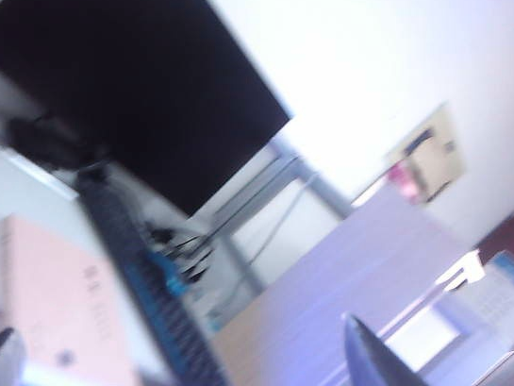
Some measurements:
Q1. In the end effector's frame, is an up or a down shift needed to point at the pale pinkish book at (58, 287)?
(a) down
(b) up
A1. (a)

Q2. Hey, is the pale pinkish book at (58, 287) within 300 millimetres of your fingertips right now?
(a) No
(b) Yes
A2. (a)

